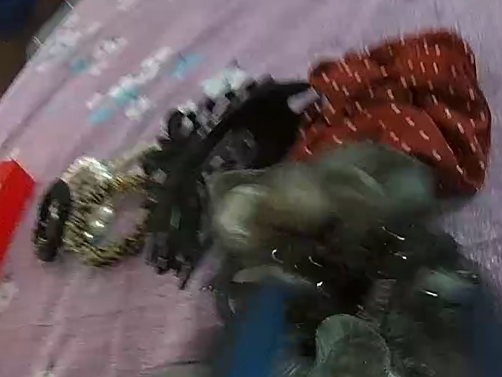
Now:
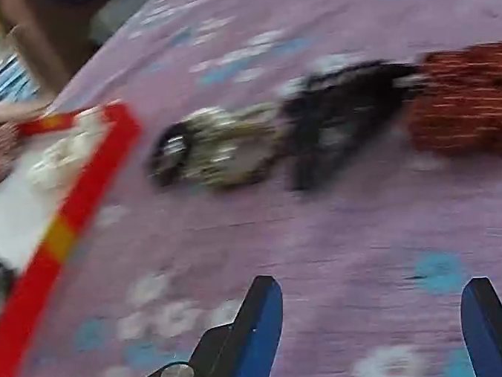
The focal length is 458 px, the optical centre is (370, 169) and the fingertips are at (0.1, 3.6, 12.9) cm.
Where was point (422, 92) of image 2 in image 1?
[319, 117]
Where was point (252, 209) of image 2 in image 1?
[132, 290]
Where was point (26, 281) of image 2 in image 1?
out of view
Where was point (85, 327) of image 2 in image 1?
out of view
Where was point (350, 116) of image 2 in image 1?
[228, 162]
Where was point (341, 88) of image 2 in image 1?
[210, 126]
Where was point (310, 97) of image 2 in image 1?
[174, 143]
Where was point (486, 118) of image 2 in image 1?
[403, 148]
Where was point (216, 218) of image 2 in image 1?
[96, 302]
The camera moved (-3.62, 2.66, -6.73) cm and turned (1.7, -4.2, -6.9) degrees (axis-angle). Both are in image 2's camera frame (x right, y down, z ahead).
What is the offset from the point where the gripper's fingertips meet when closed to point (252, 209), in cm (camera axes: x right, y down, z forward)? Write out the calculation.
Match in image 1: (132, 290)
Lens distortion: too large to triangulate
Estimated depth: about 26.6 cm
Right of the camera: about -7.0 cm
Down from the camera: about 2.4 cm
Offset = (right, down, depth) - fingertips = (-7.0, 2.4, 26.6) - (0.1, 3.6, 12.9) = (-7.1, -1.2, 13.7) cm
Between the fingers? no
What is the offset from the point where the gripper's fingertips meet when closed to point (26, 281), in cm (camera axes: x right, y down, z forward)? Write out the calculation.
Match in image 1: out of view, so can't triangulate
Estimated depth: about 24.4 cm
Right of the camera: about -23.8 cm
Down from the camera: about 7.7 cm
Offset = (right, down, depth) - fingertips = (-23.8, 7.7, 24.4) - (0.1, 3.6, 12.9) = (-23.9, 4.1, 11.5) cm
Between the fingers? no
